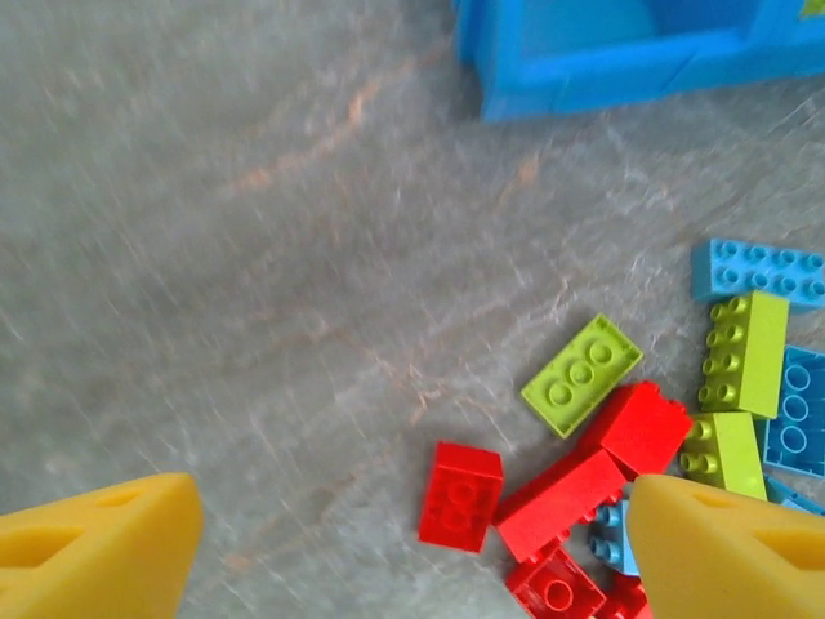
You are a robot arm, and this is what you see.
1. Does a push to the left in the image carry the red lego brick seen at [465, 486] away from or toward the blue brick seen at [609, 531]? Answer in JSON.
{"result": "away from"}
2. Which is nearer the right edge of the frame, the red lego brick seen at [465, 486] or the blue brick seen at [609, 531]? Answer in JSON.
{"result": "the blue brick"}
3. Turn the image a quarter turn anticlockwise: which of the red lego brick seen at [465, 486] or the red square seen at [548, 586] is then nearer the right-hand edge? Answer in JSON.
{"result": "the red square"}
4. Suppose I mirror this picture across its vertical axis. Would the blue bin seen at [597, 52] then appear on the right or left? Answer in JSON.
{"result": "left"}
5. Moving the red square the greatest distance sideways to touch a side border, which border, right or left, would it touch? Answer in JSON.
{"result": "left"}
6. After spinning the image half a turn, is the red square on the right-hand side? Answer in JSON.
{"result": "no"}
